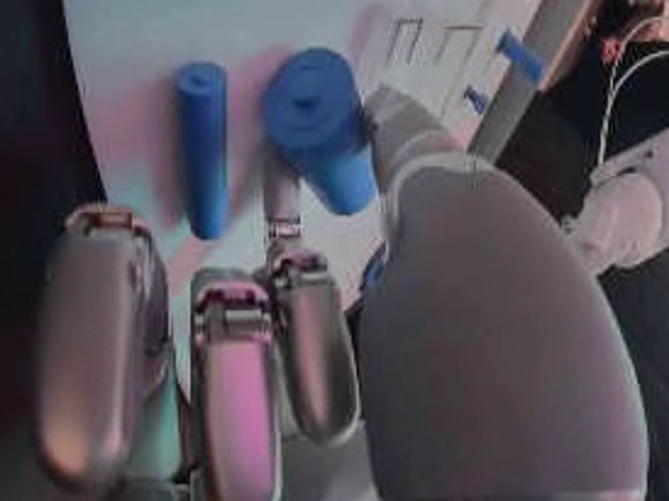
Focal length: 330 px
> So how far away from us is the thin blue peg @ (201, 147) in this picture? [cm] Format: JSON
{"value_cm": 8.5}
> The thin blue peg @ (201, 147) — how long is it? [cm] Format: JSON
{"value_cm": 4.8}
